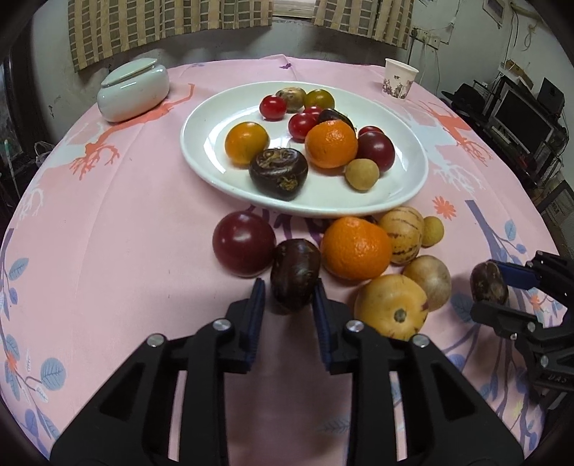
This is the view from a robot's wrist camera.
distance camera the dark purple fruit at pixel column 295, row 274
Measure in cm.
10.9

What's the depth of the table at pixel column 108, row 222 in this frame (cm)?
14.8

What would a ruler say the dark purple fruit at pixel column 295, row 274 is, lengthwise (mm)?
39

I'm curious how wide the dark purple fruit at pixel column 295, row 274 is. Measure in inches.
1.0

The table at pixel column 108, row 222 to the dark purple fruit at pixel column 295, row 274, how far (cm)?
17.0

